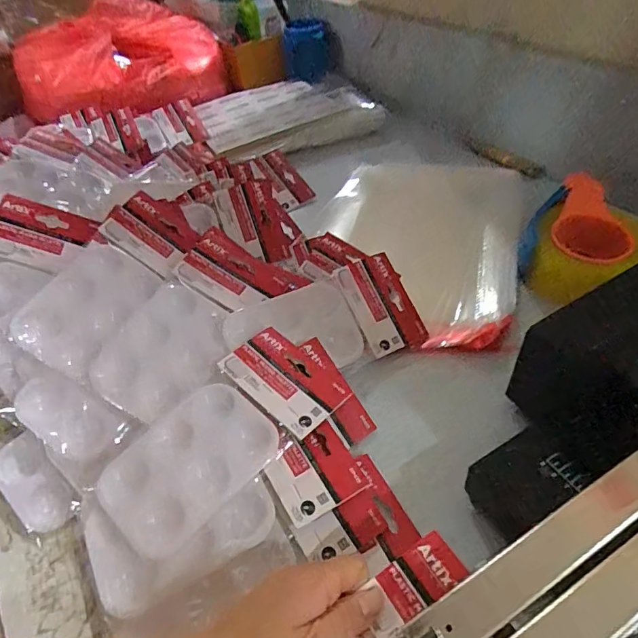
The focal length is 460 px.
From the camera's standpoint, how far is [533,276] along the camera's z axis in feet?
1.584

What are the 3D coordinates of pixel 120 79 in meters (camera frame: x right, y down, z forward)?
(-0.334, -0.404, 0.777)

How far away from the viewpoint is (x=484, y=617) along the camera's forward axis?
9.08 inches

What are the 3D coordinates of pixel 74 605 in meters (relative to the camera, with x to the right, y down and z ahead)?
(-0.182, 0.213, 0.344)

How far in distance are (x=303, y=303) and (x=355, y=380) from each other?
3.56 inches

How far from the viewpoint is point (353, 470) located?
1.158 ft

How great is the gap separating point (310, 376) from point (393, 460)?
0.326 ft

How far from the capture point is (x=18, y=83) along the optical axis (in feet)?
2.687

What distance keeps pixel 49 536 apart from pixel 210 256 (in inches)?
10.84

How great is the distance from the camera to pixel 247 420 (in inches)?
14.24

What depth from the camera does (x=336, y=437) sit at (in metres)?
0.371

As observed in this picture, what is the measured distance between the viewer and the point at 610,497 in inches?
10.15

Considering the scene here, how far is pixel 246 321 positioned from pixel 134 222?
0.154 m

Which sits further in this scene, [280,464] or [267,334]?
[267,334]

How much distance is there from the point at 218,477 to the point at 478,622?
186 millimetres

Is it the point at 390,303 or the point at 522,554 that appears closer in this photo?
the point at 522,554

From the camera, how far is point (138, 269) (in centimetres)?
44.7

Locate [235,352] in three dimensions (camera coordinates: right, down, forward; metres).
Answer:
(-0.073, 0.029, 0.403)

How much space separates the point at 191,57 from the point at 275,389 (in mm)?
714

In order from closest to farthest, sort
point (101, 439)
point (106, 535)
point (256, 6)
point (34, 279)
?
1. point (106, 535)
2. point (101, 439)
3. point (34, 279)
4. point (256, 6)

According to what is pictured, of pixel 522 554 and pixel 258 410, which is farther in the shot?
pixel 258 410

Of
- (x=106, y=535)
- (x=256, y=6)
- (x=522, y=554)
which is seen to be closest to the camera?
(x=522, y=554)

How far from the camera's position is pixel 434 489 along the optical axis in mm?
373
